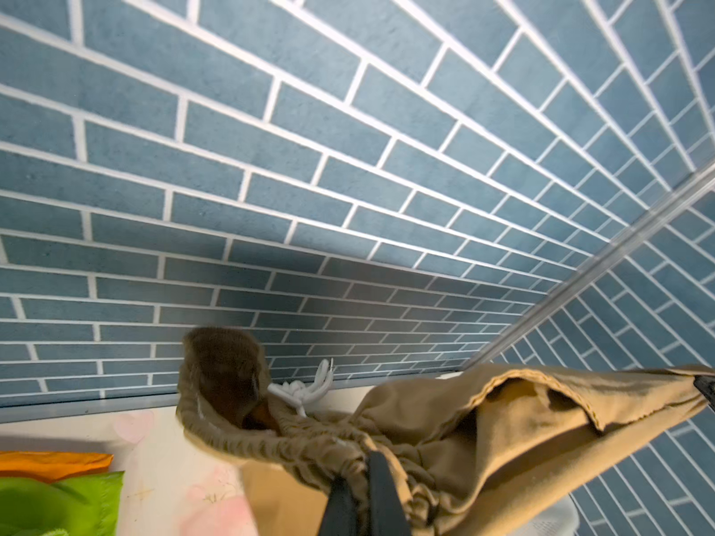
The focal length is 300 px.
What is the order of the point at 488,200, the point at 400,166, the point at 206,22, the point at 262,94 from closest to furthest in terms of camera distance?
the point at 206,22, the point at 262,94, the point at 400,166, the point at 488,200

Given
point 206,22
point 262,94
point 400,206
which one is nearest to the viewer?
point 206,22

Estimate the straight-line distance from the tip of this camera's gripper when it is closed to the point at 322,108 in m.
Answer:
0.259

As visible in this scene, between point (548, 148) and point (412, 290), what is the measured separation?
282 mm

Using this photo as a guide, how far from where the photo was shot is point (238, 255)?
0.357 meters

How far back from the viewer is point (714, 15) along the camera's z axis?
0.335 m

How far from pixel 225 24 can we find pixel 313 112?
8.0cm

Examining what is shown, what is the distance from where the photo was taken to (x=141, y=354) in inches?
16.20

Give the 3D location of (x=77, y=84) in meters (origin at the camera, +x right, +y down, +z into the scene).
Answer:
(-0.191, -0.117, 0.216)

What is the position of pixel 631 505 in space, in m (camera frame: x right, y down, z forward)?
(0.583, 0.470, 0.597)

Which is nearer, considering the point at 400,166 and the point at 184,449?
the point at 400,166

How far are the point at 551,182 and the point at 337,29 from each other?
376 millimetres

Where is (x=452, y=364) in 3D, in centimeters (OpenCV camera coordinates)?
(29.9, 28.5, 92.0)

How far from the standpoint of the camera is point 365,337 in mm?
617

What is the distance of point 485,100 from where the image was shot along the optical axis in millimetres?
316

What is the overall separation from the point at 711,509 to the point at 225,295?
2.994 feet

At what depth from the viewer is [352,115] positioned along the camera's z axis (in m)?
0.282

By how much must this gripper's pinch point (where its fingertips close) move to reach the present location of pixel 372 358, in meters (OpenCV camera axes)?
(0.036, 0.148, 0.615)

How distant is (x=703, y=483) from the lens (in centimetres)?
52.4

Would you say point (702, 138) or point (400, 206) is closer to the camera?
point (400, 206)

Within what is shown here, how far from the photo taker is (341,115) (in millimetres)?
279

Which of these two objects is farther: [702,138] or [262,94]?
[702,138]

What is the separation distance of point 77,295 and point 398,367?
672mm

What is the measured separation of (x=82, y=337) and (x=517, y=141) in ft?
1.870

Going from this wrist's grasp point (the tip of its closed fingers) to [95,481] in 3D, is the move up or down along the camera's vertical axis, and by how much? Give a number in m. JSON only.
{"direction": "down", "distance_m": 0.201}

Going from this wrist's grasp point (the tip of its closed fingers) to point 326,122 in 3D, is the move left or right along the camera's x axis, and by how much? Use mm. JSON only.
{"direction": "left", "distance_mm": 28}

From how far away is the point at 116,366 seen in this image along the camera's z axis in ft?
1.351
